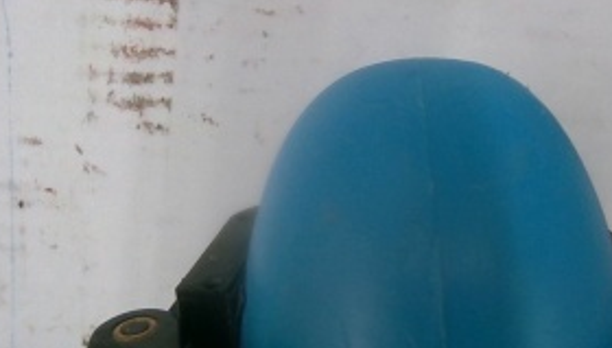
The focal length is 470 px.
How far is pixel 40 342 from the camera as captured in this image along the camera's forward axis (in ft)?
0.86

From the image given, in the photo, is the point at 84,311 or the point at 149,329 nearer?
the point at 149,329

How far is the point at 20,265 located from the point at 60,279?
0.84 inches

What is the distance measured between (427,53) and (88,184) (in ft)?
0.57

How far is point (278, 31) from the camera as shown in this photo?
220 millimetres

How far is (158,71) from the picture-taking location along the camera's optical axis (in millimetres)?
232

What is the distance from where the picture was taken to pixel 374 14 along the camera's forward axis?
0.697 ft

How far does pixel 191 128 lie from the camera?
23.3 cm

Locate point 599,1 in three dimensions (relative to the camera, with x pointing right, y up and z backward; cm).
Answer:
(12.7, 7.5, -19.6)

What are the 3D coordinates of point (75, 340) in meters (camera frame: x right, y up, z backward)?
(-0.121, -0.089, -0.259)

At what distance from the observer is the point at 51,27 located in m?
0.24

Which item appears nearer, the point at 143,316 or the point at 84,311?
the point at 143,316

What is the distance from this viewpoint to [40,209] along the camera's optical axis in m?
0.25

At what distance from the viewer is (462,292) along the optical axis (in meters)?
0.07

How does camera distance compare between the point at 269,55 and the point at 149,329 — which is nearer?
the point at 149,329

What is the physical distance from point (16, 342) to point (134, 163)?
122mm

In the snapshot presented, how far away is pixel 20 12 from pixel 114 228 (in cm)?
10.8

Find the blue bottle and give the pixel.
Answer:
(433, 261)
